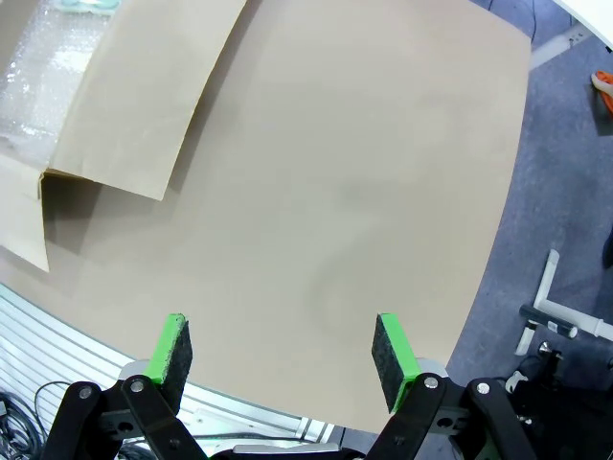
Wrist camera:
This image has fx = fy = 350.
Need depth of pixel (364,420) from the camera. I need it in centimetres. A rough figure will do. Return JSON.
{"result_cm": 40}
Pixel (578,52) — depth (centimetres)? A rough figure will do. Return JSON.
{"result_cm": 128}
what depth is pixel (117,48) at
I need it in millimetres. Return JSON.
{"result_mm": 273}
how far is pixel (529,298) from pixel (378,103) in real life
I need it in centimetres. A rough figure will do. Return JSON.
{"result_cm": 139}
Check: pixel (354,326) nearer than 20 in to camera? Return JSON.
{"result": true}
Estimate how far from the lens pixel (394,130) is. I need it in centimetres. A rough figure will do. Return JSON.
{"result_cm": 38}
